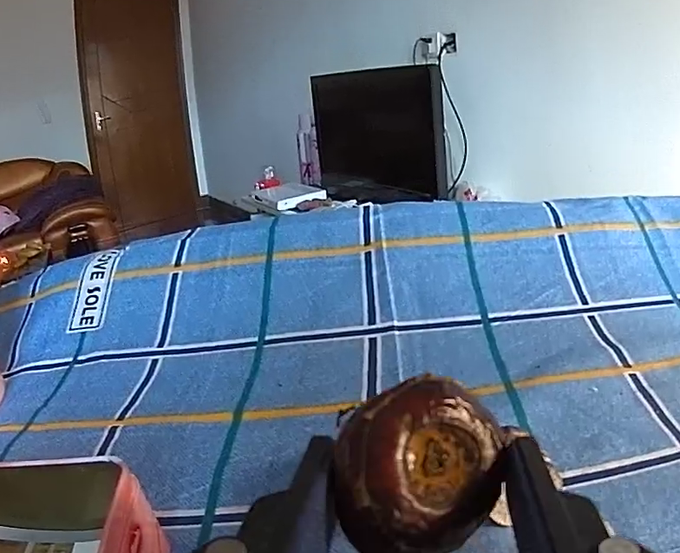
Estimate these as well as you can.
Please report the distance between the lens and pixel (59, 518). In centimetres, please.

Depth: 21.0 centimetres.

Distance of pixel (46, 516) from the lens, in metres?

That's 0.209 metres.

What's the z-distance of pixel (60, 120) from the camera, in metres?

About 3.654 metres from the camera.

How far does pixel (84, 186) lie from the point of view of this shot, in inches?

Somewhere near 130.2 inches.

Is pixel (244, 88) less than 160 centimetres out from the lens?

No

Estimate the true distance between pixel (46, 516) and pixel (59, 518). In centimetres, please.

roughly 0.7 centimetres

